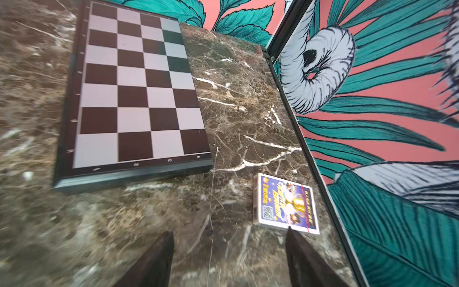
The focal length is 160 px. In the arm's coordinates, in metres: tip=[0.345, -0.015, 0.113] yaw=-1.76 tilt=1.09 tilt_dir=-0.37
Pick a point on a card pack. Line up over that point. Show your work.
Card pack: at (286, 203)
Where the gripper would land: (197, 249)
Gap right in the image: about 0.107 m
Gap up in the image: about 0.050 m
Image right, in the arm's axes = (cos(yaw), sin(yaw)) = (cos(-1.76), sin(-1.76)) = (-0.188, -0.982)
Image up, in the arm's axes = (-sin(yaw), cos(yaw)) = (0.982, -0.188)
Move = gap right * image right + gap up * image up = 0.107 * (-0.188, -0.982) + 0.050 * (0.982, -0.188) = (0.029, -0.114) m
Target = tip + move = (0.345, -0.015) + (0.029, -0.114) = (0.374, -0.129) m
Distance to move = sqrt(0.029^2 + (-0.114)^2) = 0.118 m
Lined up before the move (within 0.02 m)? 0.118 >= 0.02, so no
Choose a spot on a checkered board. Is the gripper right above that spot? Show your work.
Checkered board: at (139, 94)
Where the gripper would land: (197, 249)
Gap right in the image: about -0.095 m
Gap up in the image: about 0.143 m
Image right, in the arm's axes = (cos(yaw), sin(yaw)) = (cos(-1.76), sin(-1.76)) = (-0.188, -0.982)
Image up, in the arm's axes = (-sin(yaw), cos(yaw)) = (0.982, -0.188)
Move = gap right * image right + gap up * image up = -0.095 * (-0.188, -0.982) + 0.143 * (0.982, -0.188) = (0.158, 0.066) m
Target = tip + move = (0.345, -0.015) + (0.158, 0.066) = (0.503, 0.051) m
Distance to move = sqrt(0.158^2 + 0.066^2) = 0.171 m
Lined up (within 0.02 m)? 0.171 >= 0.02, so no
